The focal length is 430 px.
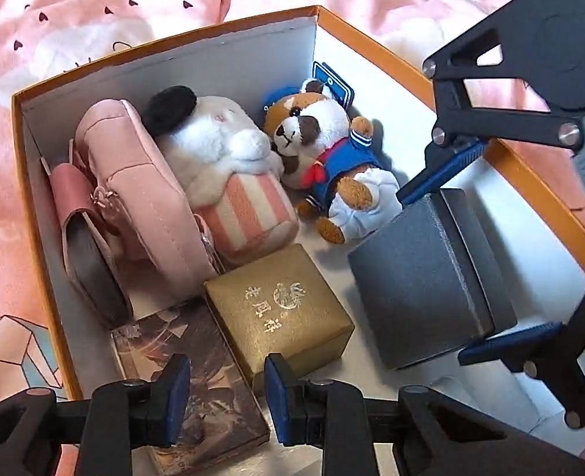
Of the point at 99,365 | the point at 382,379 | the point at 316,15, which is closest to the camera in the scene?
the point at 99,365

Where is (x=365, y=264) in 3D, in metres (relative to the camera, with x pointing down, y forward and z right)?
(0.015, 0.242, 0.042)

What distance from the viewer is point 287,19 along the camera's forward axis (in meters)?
0.274

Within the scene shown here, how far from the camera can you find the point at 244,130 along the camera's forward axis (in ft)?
0.811

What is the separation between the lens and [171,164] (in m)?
0.238

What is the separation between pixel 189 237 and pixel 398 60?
159 mm

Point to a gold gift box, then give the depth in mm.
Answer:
[278, 311], 212 mm

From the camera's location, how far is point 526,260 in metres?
0.212

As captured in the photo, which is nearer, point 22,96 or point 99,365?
point 99,365

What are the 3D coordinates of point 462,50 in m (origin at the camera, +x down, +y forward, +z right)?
(-0.069, 0.142, 0.065)

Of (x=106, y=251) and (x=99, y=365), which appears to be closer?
(x=99, y=365)

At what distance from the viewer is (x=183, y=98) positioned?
0.238 meters

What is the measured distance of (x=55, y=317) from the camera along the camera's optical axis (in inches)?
5.00

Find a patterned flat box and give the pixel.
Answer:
(197, 385)

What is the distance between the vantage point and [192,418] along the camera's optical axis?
195 mm

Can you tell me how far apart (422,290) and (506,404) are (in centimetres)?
10.6

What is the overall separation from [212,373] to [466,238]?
0.142 metres

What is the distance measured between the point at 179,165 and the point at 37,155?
85 millimetres

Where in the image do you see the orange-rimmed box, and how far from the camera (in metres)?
(170, 44), 0.242 metres

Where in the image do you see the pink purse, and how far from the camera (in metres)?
[140, 194], 0.203 metres

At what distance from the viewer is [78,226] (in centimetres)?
20.0
